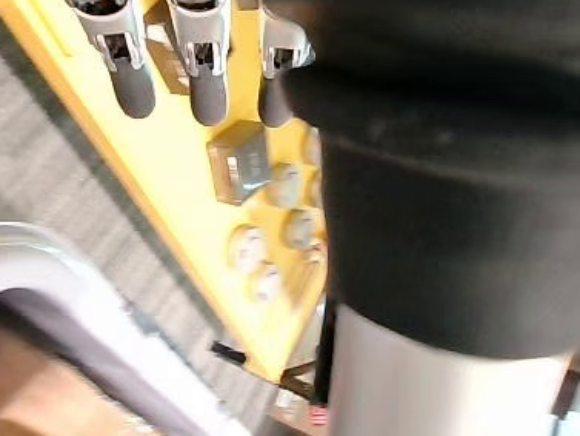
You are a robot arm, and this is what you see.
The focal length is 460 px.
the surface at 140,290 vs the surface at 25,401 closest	the surface at 25,401
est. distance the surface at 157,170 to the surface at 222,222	180 mm
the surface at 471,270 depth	69 mm
